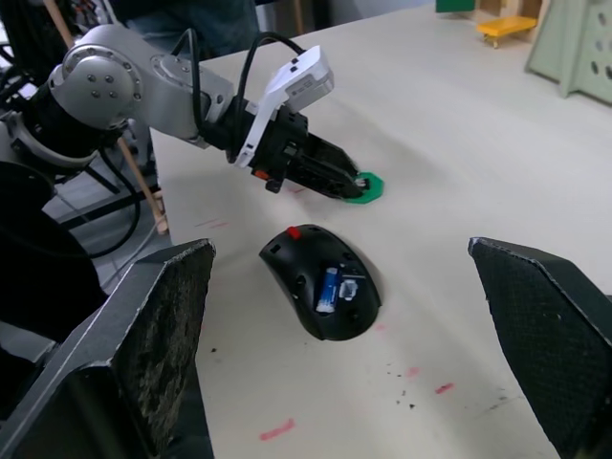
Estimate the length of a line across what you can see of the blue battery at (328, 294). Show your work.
True span ≈ 3.4 cm
Opposite edges: (324, 313), (335, 268)
Apparent span = √((335 − 324)² + (313 − 268)²) = 46 px
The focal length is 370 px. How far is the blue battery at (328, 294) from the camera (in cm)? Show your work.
Distance from the camera = focal length × true span / apparent span = 370 × 3.4 / 46 = 27.3 cm
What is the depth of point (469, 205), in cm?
32.4
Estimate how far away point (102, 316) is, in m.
0.061
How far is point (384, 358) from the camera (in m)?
0.236
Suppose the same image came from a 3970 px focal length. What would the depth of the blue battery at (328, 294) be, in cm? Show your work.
Distance from the camera = focal length × true span / apparent span = 3970 × 3.4 / 46 = 293.4 cm
